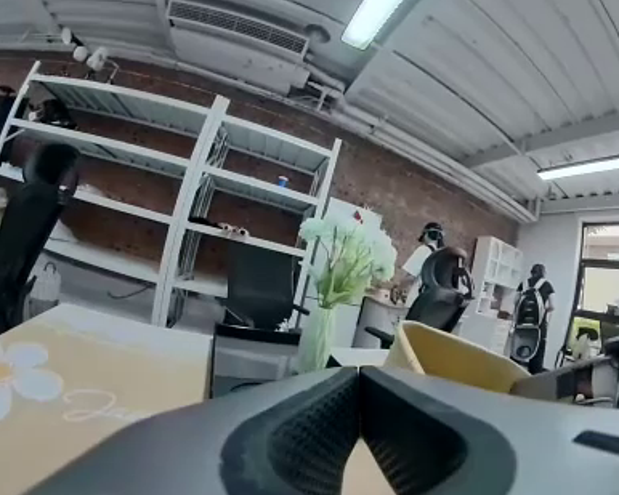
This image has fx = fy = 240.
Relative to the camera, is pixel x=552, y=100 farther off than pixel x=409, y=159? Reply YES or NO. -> NO
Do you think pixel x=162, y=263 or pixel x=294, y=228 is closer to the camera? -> Pixel x=162, y=263
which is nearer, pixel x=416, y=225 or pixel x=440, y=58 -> Pixel x=440, y=58
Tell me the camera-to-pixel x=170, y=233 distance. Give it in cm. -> About 164 cm
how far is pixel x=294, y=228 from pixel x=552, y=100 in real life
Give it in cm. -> About 281 cm
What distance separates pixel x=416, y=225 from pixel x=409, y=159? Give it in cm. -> About 87 cm
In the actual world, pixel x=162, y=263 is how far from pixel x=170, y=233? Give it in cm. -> About 22 cm
